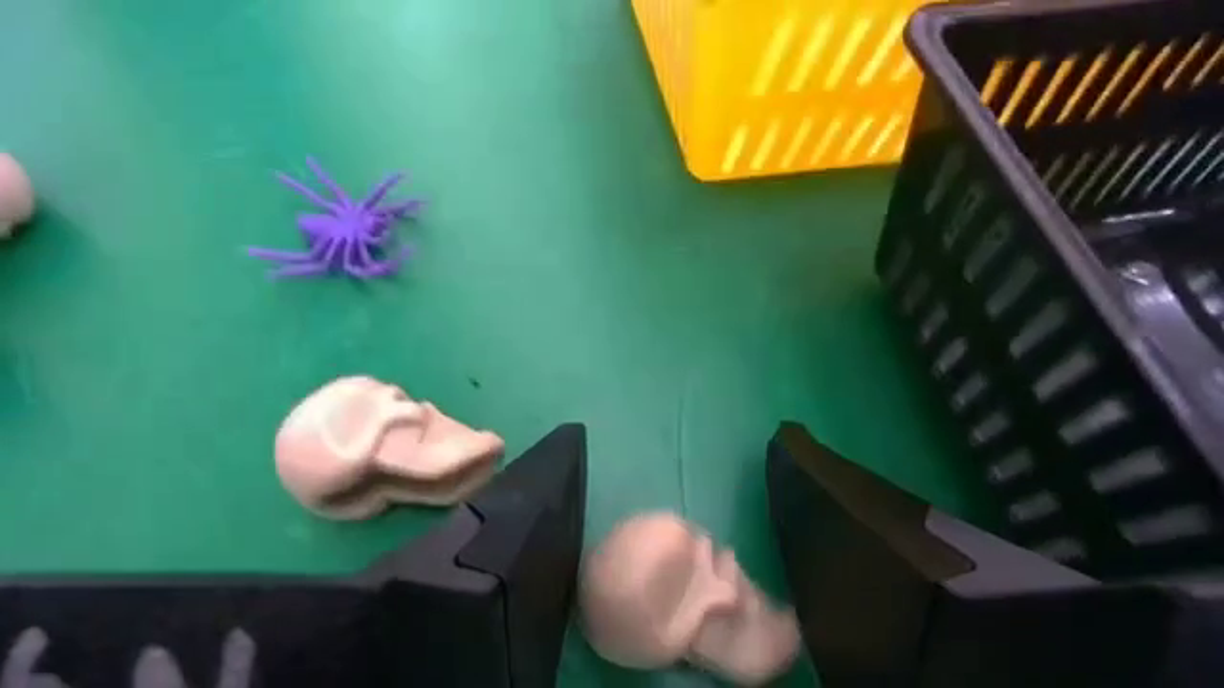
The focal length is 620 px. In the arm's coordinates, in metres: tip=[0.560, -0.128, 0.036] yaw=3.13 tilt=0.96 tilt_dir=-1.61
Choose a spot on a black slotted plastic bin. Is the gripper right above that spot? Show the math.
Black slotted plastic bin: at (1071, 249)
Where the gripper would land: (674, 467)
Gap right in the image ≈ 0.047 m
Gap up in the image ≈ 0.009 m
Image right, in the arm's axes = (cos(yaw), sin(yaw)) = (cos(3.13), sin(3.13)) = (-1.000, 0.012)
Image up, in the arm's axes = (-sin(yaw), cos(yaw)) = (-0.012, -1.000)
Move = gap right · image right + gap up · image up = 0.047 · (-1.000, 0.012) + 0.009 · (-0.012, -1.000) = (-0.047, -0.008) m
Target = tip + move = (0.560, -0.128) + (-0.047, -0.008) = (0.513, -0.136) m
Length of the move = √((-0.047)² + (-0.008)²) = 0.048 m
Lined up (within 0.02 m)? 0.048 ≥ 0.02, so no
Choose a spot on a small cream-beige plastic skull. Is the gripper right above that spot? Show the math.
Small cream-beige plastic skull: at (670, 585)
Where the gripper would land: (674, 467)
Gap right in the image ≈ -0.003 m
Gap up in the image ≈ -0.024 m
Image right, in the arm's axes = (cos(yaw), sin(yaw)) = (cos(3.13), sin(3.13)) = (-1.000, 0.012)
Image up, in the arm's axes = (-sin(yaw), cos(yaw)) = (-0.012, -1.000)
Move = gap right · image right + gap up · image up = -0.003 · (-1.000, 0.012) + (-0.024) · (-0.012, -1.000) = (0.003, 0.024) m
Target = tip + move = (0.560, -0.128) + (0.003, 0.024) = (0.563, -0.104) m
Length of the move = √(0.003² + 0.024²) = 0.024 m
Lined up (within 0.02 m)? 0.024 ≥ 0.02, so no
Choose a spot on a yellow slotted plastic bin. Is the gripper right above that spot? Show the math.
Yellow slotted plastic bin: at (806, 86)
Where the gripper would land: (674, 467)
Gap right in the image ≈ 0.027 m
Gap up in the image ≈ 0.069 m
Image right, in the arm's axes = (cos(yaw), sin(yaw)) = (cos(3.13), sin(3.13)) = (-1.000, 0.012)
Image up, in the arm's axes = (-sin(yaw), cos(yaw)) = (-0.012, -1.000)
Move = gap right · image right + gap up · image up = 0.027 · (-1.000, 0.012) + 0.069 · (-0.012, -1.000) = (-0.028, -0.069) m
Target = tip + move = (0.560, -0.128) + (-0.028, -0.069) = (0.532, -0.197) m
Length of the move = √((-0.028)² + (-0.069)²) = 0.074 m
Lined up (within 0.02 m)? 0.074 ≥ 0.02, so no
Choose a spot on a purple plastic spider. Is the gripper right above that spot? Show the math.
Purple plastic spider: at (341, 228)
Where the gripper would land: (674, 467)
Gap right in the image ≈ -0.069 m
Gap up in the image ≈ 0.046 m
Image right, in the arm's axes = (cos(yaw), sin(yaw)) = (cos(3.13), sin(3.13)) = (-1.000, 0.012)
Image up, in the arm's axes = (-sin(yaw), cos(yaw)) = (-0.012, -1.000)
Move = gap right · image right + gap up · image up = -0.069 · (-1.000, 0.012) + 0.046 · (-0.012, -1.000) = (0.068, -0.047) m
Target = tip + move = (0.560, -0.128) + (0.068, -0.047) = (0.628, -0.175) m
Length of the move = √(0.068² + (-0.047)²) = 0.083 m
Lined up (within 0.02 m)? 0.083 ≥ 0.02, so no
